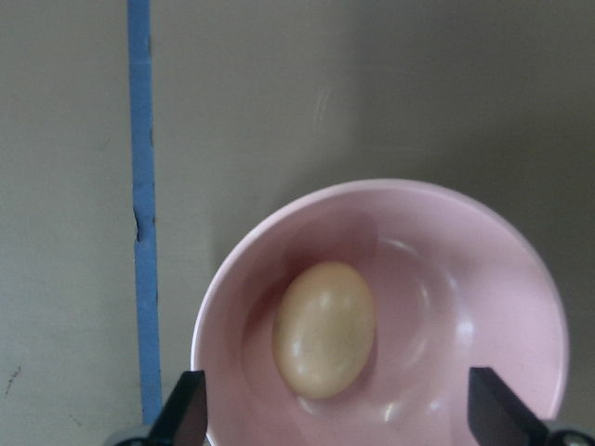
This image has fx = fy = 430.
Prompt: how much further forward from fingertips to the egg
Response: 0.6 inches.

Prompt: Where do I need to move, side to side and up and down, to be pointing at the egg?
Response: Left 0.1 inches, up 0.7 inches.

